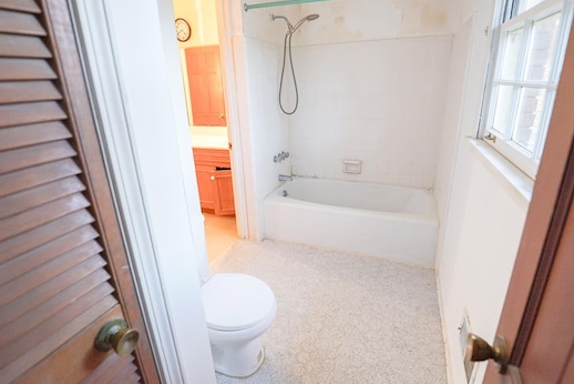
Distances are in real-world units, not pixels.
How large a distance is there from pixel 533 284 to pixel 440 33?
2554 millimetres

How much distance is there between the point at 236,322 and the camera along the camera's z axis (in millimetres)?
1361

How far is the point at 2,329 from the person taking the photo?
1.52 ft

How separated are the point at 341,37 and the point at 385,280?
2.21 meters

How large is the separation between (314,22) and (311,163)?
1416mm

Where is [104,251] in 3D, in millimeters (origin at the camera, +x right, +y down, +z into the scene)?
(-374, 120, 605)

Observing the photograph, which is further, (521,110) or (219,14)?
(219,14)

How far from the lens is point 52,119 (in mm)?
492

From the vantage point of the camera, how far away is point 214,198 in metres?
3.09

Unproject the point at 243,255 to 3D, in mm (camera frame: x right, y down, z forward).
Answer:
(-383, 558, 2572)

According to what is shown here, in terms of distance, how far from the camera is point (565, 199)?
426 mm

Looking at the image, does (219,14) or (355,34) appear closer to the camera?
(219,14)

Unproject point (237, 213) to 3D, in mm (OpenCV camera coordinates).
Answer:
(-461, 197, 2727)

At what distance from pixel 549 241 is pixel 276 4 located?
2.24 m

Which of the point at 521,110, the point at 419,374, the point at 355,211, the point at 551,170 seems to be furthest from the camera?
the point at 355,211

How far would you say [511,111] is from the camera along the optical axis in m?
1.16

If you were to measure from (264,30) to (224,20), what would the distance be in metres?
0.41

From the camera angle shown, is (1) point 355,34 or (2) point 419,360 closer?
(2) point 419,360

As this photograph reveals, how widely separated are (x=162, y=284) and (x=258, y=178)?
1.89 metres

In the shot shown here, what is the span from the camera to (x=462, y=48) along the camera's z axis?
1.87m

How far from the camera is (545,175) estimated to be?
19.0 inches

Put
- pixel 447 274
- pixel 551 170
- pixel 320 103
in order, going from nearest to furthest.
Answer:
pixel 551 170
pixel 447 274
pixel 320 103

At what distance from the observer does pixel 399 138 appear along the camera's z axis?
2.79 m
